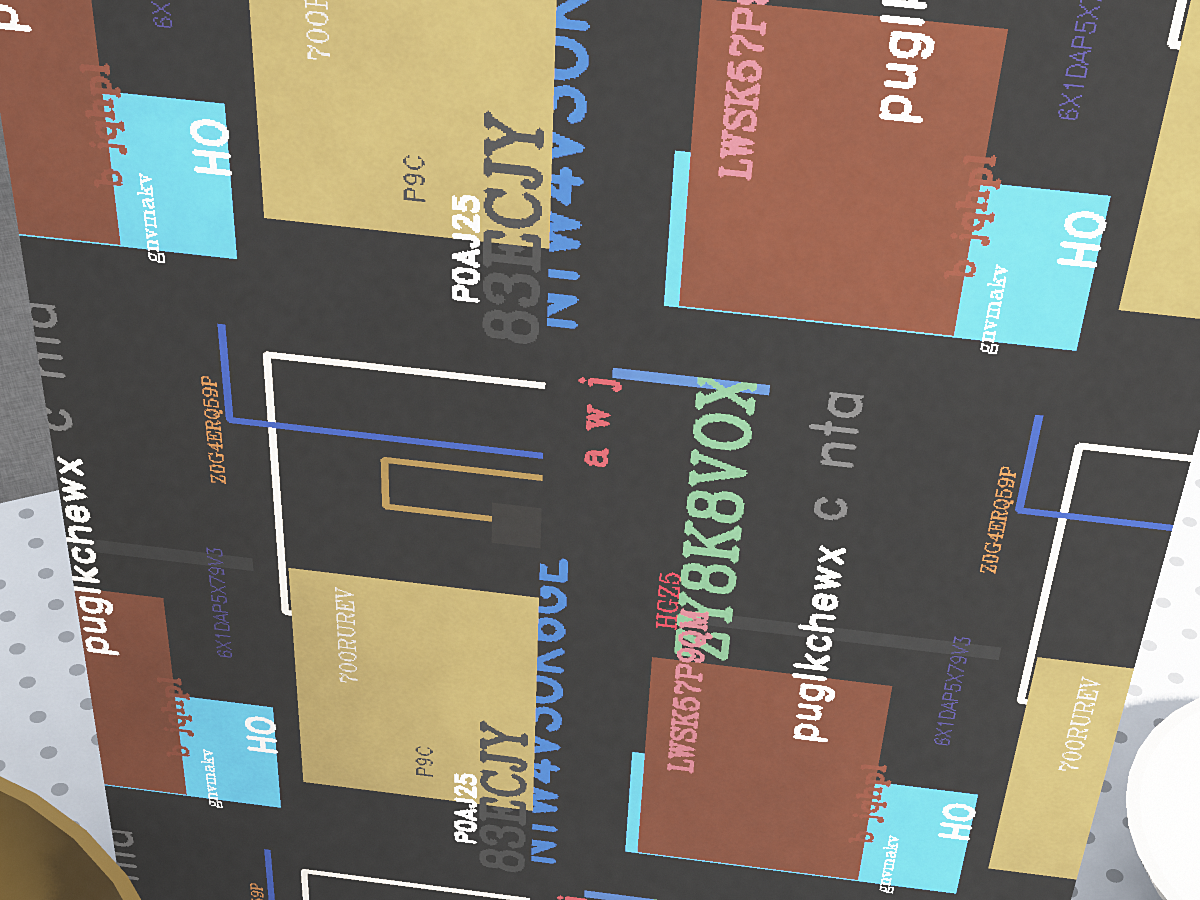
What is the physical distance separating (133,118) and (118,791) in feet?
0.52

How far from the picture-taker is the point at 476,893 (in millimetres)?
456

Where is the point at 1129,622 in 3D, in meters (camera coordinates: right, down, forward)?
(0.090, 0.029, 0.386)

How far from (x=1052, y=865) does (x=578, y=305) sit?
0.498 feet

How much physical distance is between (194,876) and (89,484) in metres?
0.11

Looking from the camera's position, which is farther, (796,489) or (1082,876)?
(1082,876)

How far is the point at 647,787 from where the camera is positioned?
1.406 feet

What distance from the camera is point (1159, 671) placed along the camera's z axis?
0.56 m

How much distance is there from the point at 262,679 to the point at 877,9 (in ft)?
0.59

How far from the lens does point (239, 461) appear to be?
1.275 feet

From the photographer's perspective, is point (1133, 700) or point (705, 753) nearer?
point (705, 753)

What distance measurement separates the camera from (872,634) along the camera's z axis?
0.40m

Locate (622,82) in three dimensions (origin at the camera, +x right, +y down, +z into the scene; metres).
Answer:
(0.003, -0.053, 0.331)

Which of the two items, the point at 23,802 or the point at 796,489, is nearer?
the point at 796,489

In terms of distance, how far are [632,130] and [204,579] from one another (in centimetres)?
12.6

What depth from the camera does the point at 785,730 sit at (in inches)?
16.29

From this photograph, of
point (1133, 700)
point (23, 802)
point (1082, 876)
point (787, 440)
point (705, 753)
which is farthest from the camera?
point (1133, 700)

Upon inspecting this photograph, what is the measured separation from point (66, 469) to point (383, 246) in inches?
3.12

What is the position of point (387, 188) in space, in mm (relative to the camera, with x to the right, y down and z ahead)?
(-33, -40, 348)

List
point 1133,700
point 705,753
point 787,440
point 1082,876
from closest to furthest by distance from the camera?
point 787,440, point 705,753, point 1082,876, point 1133,700

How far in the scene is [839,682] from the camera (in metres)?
0.40

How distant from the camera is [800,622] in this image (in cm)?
39.6

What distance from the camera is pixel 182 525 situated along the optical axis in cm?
40.0
